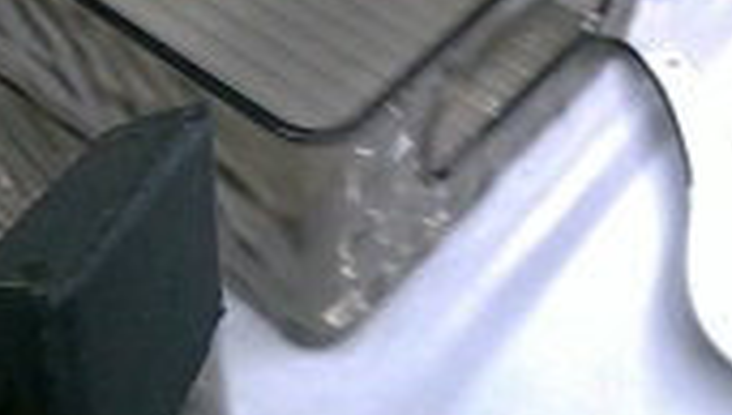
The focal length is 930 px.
1. Pixel (241,113) is how far from the camera?
[A] 31.9 cm
[B] 16.8 cm
[B]
2. From this vantage point, how far off is pixel (524,297)?
[A] 23.6 cm
[B] 46.1 cm
[C] 89.9 cm
[D] 12.1 cm
[A]
3. What's the z-distance of pixel (729,331) from the camera?
[A] 21.2 cm
[B] 12.6 cm
[C] 4.5 cm
[D] 7.5 cm
[A]
4. Quick check: how far is pixel (729,62) from pixel (241,113)?
[A] 18.9 cm
[B] 9.2 cm
[A]
5. How far away from the viewer does pixel (203,391) sit?
[A] 11.9 cm
[B] 17.9 cm
[C] 7.9 cm
[D] 26.9 cm
[B]
6. What's the camera depth reading for pixel (323,194)?
[A] 12.5 cm
[B] 17.7 cm
[C] 25.1 cm
[D] 8.8 cm
[B]
7. Camera-wise, pixel (301,305) or pixel (729,62), which is closer?
[A] pixel (729,62)
[B] pixel (301,305)
[B]
